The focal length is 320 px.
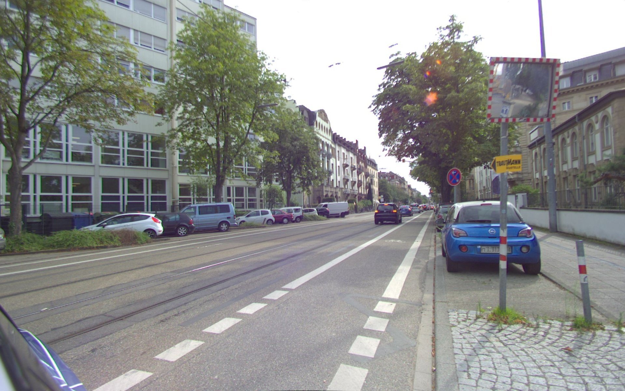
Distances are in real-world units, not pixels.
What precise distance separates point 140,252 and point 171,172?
15.6 m

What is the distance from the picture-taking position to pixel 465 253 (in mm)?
6484

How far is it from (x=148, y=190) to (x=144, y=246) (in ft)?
46.0

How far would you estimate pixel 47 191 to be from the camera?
1063 inches

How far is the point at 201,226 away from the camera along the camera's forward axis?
21480 millimetres

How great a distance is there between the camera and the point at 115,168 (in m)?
27.8

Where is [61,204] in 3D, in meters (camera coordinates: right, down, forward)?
(-17.86, 0.69, 23.56)

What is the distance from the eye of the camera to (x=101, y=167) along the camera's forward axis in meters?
25.3

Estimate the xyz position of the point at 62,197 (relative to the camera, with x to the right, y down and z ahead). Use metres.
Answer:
(-20.79, 0.24, 27.60)

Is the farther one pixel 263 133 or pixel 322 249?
pixel 263 133

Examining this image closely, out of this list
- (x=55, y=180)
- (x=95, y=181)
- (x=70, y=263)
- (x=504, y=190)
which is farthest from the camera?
(x=504, y=190)

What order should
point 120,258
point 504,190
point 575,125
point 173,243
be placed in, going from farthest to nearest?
point 504,190 > point 575,125 > point 173,243 > point 120,258

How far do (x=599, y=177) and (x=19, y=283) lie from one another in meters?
33.1

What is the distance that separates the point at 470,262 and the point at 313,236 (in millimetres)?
14351

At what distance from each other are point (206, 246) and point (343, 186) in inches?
2477

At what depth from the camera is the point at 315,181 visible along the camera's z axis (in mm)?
39449

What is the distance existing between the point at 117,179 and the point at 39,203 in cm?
509

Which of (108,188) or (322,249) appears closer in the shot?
(322,249)

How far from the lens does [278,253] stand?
12.4 m

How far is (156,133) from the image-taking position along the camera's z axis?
92.4ft

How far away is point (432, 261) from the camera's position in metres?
9.91

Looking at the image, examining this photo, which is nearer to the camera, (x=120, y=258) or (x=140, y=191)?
(x=120, y=258)

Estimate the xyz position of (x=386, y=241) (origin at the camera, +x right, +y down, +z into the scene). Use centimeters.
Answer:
(384, 222, 1576)
